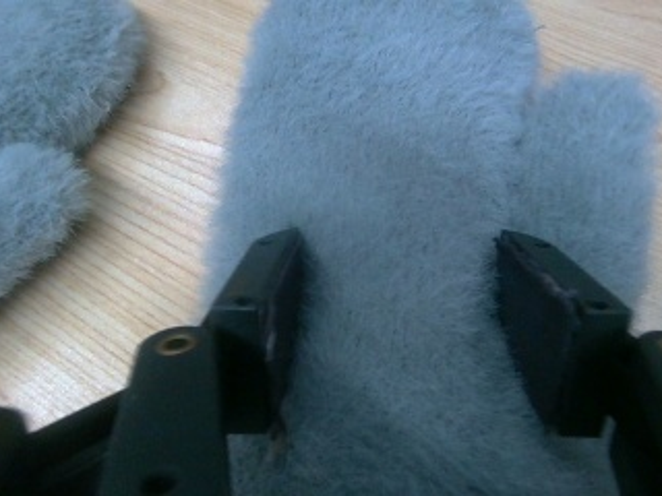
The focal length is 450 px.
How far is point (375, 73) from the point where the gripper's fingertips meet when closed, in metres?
0.052

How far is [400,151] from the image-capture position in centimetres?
10.5

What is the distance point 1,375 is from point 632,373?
0.445 ft

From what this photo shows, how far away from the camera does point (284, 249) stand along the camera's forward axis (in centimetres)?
9.0

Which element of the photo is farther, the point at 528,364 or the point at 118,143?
the point at 118,143

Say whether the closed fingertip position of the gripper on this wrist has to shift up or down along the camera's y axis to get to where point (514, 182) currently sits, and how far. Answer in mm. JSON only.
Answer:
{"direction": "up", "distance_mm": 21}

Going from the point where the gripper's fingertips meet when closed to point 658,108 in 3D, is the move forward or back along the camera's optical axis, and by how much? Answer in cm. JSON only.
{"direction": "forward", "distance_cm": 2.5}

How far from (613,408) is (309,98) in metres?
0.094

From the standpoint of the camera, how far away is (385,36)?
0.121m

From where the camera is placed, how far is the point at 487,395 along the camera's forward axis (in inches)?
3.32

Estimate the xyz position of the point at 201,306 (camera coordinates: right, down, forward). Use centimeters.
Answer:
(-3.3, 1.5, 11.8)

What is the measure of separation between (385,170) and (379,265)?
0.023 metres

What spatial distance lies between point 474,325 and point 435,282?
12 mm

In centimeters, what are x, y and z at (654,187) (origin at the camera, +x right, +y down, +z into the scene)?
(9.4, -1.8, 12.5)

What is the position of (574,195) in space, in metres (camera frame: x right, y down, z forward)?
(0.055, -0.012, 0.099)

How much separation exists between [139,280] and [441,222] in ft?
0.265

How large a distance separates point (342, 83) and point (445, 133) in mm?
30

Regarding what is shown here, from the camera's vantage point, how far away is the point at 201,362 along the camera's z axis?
0.204ft

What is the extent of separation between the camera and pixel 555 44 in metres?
0.151

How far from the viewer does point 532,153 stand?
106 millimetres

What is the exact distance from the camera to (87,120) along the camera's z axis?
0.426 ft

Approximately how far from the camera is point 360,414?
8.4 cm

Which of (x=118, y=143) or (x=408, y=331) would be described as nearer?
(x=408, y=331)

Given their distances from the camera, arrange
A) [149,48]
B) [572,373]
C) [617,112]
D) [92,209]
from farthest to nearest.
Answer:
[149,48] > [92,209] > [617,112] > [572,373]

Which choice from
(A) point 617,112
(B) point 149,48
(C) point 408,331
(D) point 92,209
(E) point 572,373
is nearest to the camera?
(E) point 572,373

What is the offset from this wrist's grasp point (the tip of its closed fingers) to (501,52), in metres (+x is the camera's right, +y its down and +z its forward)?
(0.031, -0.059, 0.006)
